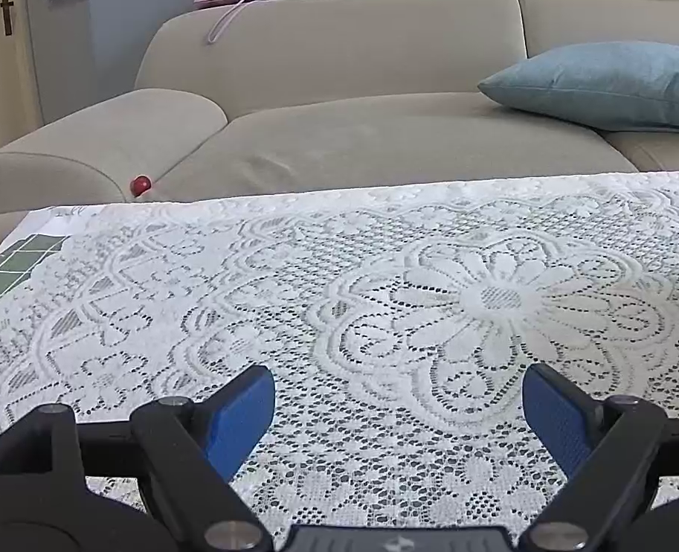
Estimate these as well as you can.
> distance from camera to the point at (153, 24) (inches)? Just the number.
58.1
> Say the depth of the point at (561, 180). Use inches. Just the number.
23.9
> At what distance from the camera does the point at (54, 234) appear (inches)? Just the number.
24.4
> If I'm looking through this camera, how far away is the point at (599, 506) (inches)? Just the number.
2.5
> what depth is the point at (62, 87) at
Use inches. Just the number.
101.0
